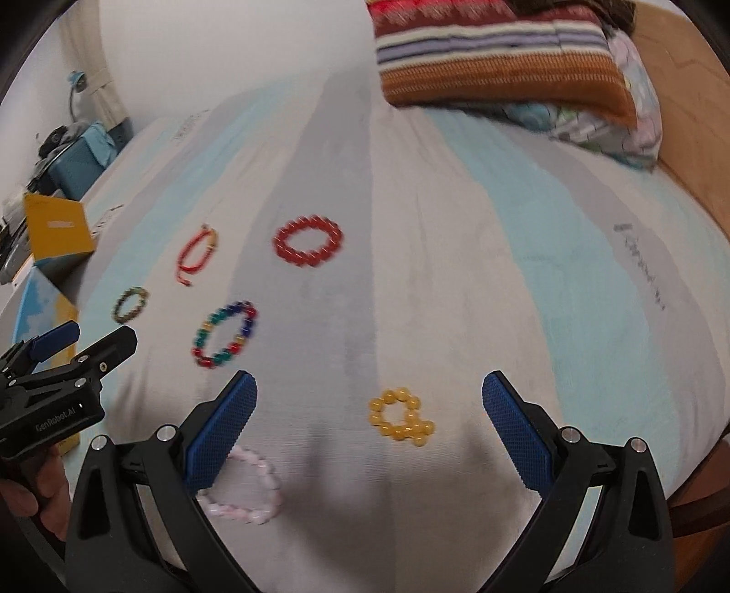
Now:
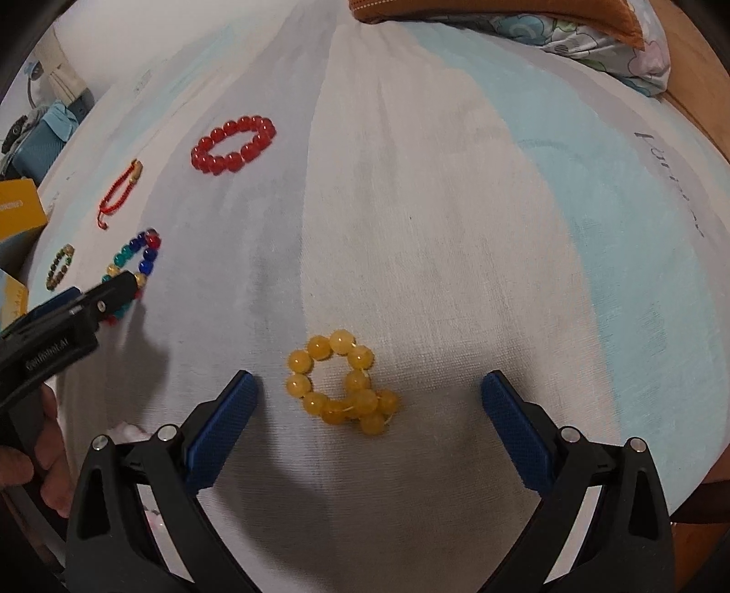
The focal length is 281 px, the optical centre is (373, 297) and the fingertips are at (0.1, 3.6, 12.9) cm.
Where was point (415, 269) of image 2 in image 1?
[445, 351]
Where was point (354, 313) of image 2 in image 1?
[409, 376]
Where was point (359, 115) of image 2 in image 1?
[405, 230]
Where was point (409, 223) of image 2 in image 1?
[441, 321]
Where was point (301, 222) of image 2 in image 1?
[374, 317]
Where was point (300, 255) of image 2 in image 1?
[375, 339]
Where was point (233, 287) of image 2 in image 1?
[327, 355]
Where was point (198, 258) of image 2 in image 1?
[296, 332]
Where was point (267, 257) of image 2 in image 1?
[351, 338]
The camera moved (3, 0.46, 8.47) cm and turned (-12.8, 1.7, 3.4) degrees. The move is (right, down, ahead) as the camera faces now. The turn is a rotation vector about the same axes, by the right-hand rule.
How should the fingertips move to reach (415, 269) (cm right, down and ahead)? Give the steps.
Same point in image 1: (445, 351)
Lens distortion: too large to triangulate
Depth ≈ 12.2 cm
Right of the camera = (x - centre x) * depth / focal length = (415 - 373) * 12.2 / 281 = 1.8 cm
Down from the camera = (y - centre y) * depth / focal length = (269 - 297) * 12.2 / 281 = -1.2 cm
Offset = (right, down, depth) - fingertips = (1.8, -1.2, 12.2) - (0.1, 3.6, 12.9) = (1.7, -4.8, -0.7) cm
Would the fingertips close on that exact spot? no
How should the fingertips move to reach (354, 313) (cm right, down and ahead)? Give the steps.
Same point in image 1: (409, 376)
Lens distortion: small
With the camera's turn undone = (409, 376) rotated by (12.8, -1.7, -3.4) degrees = (402, 309)
Shift in x = 402 - 354 = 48 px
Pixels from centre = 402 - 373 = 29 px
Depth = (focal length * move right - pixels from centre * move ahead) / shift = (281 * 3 - 29 * 8.47) / 48 = (843 - 245.63) / 48 = 597.37 / 48 = 12.4 cm
Right of the camera = (x - centre x) * depth / focal length = (354 - 373) * 12.4 / 281 = -0.8 cm
Down from the camera = (y - centre y) * depth / focal length = (313 - 297) * 12.4 / 281 = 0.7 cm
Offset = (right, down, depth) - fingertips = (-0.8, 0.7, 12.4) - (0.1, 3.6, 12.9) = (-0.9, -2.9, -0.5) cm
Would the fingertips close on that exact spot? no
